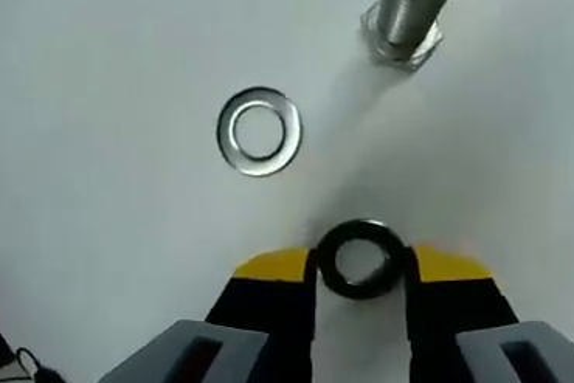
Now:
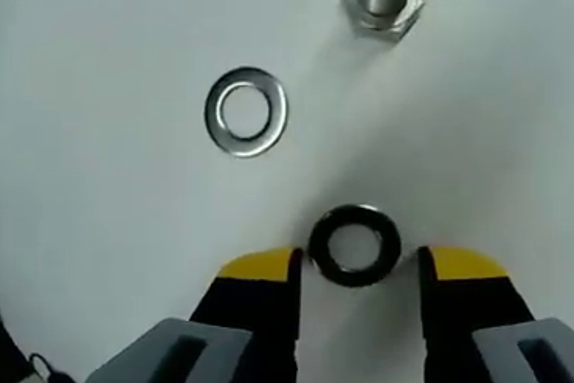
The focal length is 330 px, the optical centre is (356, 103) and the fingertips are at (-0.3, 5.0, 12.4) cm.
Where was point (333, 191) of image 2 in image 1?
[342, 210]
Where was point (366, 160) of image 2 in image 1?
[377, 181]
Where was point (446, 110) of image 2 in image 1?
[456, 138]
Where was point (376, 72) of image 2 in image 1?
[391, 99]
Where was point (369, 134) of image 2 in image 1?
[381, 157]
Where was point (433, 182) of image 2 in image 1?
[439, 202]
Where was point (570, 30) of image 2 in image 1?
out of view
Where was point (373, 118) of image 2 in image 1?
[385, 143]
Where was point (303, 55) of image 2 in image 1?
[320, 79]
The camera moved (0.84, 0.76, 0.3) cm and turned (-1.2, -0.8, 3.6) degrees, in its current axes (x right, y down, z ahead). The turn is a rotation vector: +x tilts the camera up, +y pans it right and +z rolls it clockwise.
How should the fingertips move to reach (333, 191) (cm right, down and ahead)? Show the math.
In image 1: (342, 210)
Lens distortion: small
Corrected for the turn = (342, 210) rotated by (1.2, 0.8, -3.6) degrees = (353, 203)
Disparity in x = 353 - 333 = 20 px
Pixels from centre = 353 - 356 = -3 px
Depth = (focal length * move right - pixels from centre * move ahead) / disparity = (330 * 0.84 - (-3) * 0.3) / 20 = (277.2 - (-0.9)) / 20 = 278.1 / 20 = 13.9 cm
Right of the camera = (x - centre x) * depth / focal length = (333 - 356) * 13.9 / 330 = -1.0 cm
Down from the camera = (y - centre y) * depth / focal length = (191 - 103) * 13.9 / 330 = 3.7 cm
Offset = (right, down, depth) - fingertips = (-1.0, 3.7, 13.9) - (-0.3, 5.0, 12.4) = (-0.7, -1.3, 1.5) cm
Is that point where the fingertips would close? maybe
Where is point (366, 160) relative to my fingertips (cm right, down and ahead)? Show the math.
In image 1: (377, 181)
Lens distortion: small
Corrected for the turn = (377, 181) rotated by (1.2, 0.8, -3.6) degrees = (386, 172)
Disparity in x = 386 - 366 = 20 px
Pixels from centre = 386 - 356 = 30 px
Depth = (focal length * move right - pixels from centre * move ahead) / disparity = (330 * 0.84 - 30 * 0.3) / 20 = (277.2 - 9) / 20 = 268.2 / 20 = 13.4 cm
Right of the camera = (x - centre x) * depth / focal length = (366 - 356) * 13.4 / 330 = 0.4 cm
Down from the camera = (y - centre y) * depth / focal length = (160 - 103) * 13.4 / 330 = 2.3 cm
Offset = (right, down, depth) - fingertips = (0.4, 2.3, 13.4) - (-0.3, 5.0, 12.4) = (0.7, -2.7, 1.0) cm
Is that point where the fingertips would close? no
